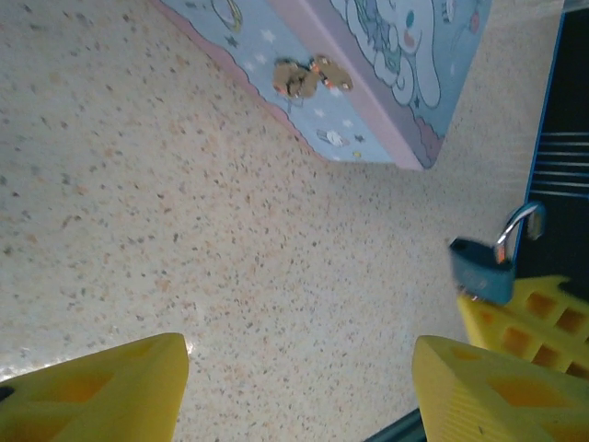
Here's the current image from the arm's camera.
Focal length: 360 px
With 9 cm more along my pointing direction, would I still be short of the padlock @ (483, 271)?
=> Nope
Please report the left/right offset of the padlock @ (483, 271) from the gripper.
=> Right 7 cm
